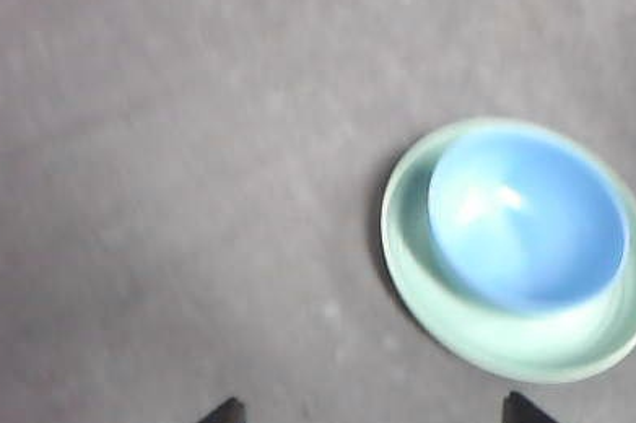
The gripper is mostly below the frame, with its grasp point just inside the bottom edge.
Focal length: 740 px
Horizontal alignment with the bowl at (529, 223) requires moving which way, left or right? right
do i go right to grab the green plate at (576, 344)? Yep
From the tips of the fingers, how far forward along the approach axis is the green plate at (576, 344) (inches)? 13.4
please estimate depth for the bowl at (529, 223)
Use inches. 21.0
